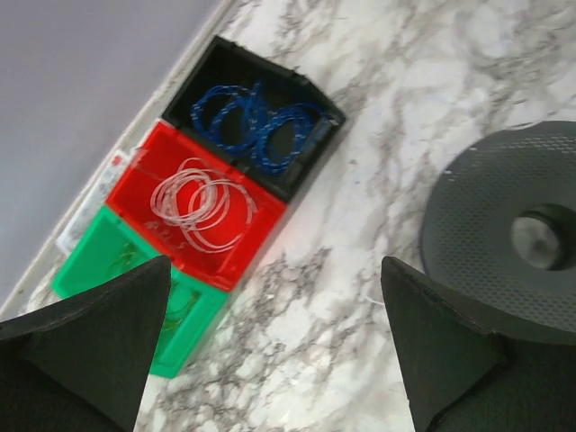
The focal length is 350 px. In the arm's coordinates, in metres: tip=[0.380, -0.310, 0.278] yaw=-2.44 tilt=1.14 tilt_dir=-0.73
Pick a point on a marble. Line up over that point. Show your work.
Marble: at (299, 357)
Going straight down, the gripper lands at: (355, 291)
Error right in the picture ≈ -0.066 m
Error up in the picture ≈ -0.071 m
Picture right, in the arm's axes = (cos(yaw), sin(yaw)) = (cos(-2.44), sin(-2.44)) = (-0.764, -0.645)
Picture up, in the arm's axes = (-sin(yaw), cos(yaw)) = (0.645, -0.764)
Move = error right × picture right + error up × picture up = -0.066 × (-0.764, -0.645) + (-0.071) × (0.645, -0.764) = (0.005, 0.097) m
Target = tip + move = (0.380, -0.310) + (0.005, 0.097) = (0.385, -0.213) m
Distance to move = √(0.005² + 0.097²) = 0.097 m
Already lined up (within 0.02 m)? 0.097 ≥ 0.02, so no
